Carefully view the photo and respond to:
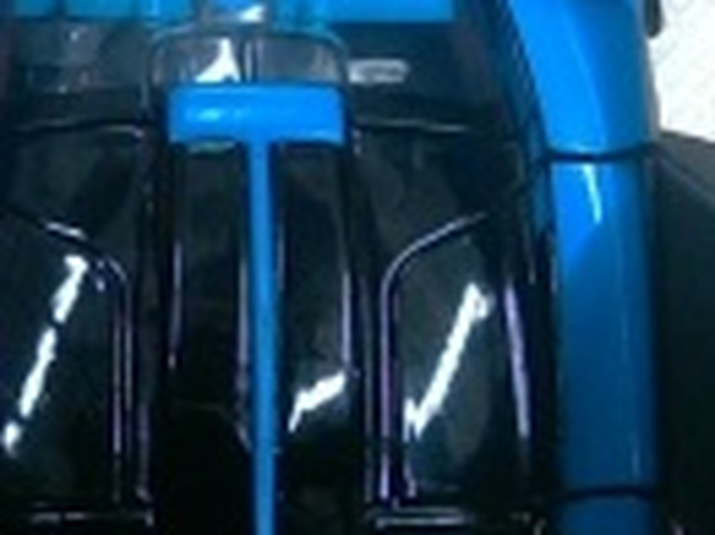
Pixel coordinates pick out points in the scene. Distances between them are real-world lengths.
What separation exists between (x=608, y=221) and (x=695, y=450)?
1.6 centimetres

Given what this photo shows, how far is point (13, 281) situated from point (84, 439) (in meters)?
0.01

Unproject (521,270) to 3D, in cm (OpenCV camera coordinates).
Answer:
(1.0, 0.0, 8.2)

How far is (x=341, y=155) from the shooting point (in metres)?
0.08

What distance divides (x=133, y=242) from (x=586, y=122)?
1.29 inches

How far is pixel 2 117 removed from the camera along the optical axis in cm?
7.6

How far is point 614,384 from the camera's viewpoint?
0.09 meters

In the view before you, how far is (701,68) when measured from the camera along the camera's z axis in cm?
12.5

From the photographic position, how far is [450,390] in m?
0.08

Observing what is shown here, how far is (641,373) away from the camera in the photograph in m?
0.09

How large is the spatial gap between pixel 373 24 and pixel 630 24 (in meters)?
0.02

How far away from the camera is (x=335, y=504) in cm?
7.4

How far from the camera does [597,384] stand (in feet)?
0.28

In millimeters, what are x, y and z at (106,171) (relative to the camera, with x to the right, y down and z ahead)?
(-16, -6, 75)

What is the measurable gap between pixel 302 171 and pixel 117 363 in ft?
0.06

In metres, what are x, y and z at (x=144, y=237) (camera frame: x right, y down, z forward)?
(-0.013, -0.002, 0.074)

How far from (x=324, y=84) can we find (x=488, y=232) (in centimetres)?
1.5

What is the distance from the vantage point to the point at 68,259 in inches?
2.91
